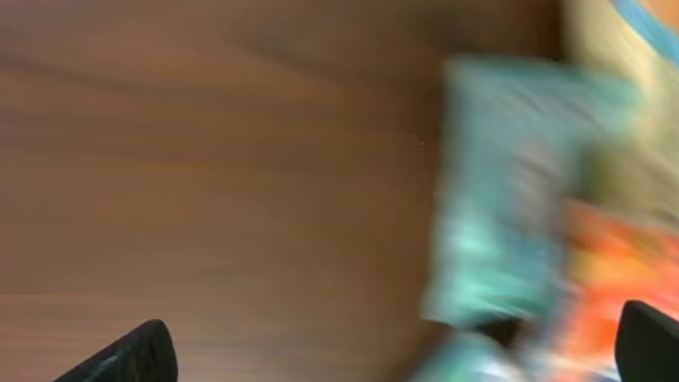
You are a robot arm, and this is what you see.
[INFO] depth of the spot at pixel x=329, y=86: 24.6 cm
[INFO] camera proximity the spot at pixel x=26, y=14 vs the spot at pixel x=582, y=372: the spot at pixel x=582, y=372
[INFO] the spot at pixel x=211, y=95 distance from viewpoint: 24.6 cm
